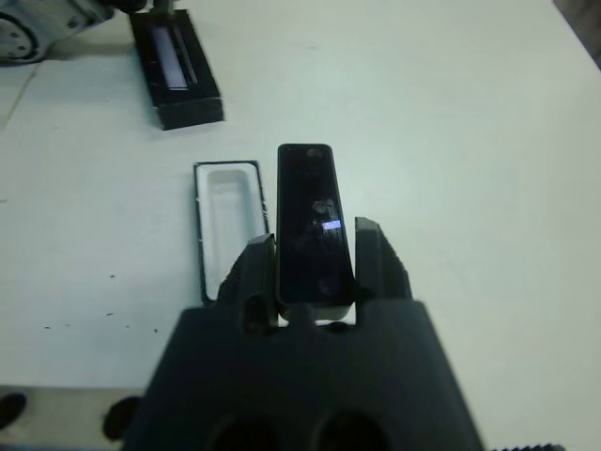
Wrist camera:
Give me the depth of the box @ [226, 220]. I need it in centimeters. roughly 21.3 cm
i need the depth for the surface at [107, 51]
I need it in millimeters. roughly 254 mm
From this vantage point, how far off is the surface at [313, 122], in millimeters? roughly 272 mm
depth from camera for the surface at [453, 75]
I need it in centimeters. roughly 33.5 cm
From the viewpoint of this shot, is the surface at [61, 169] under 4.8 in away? no
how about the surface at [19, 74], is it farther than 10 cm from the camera yes
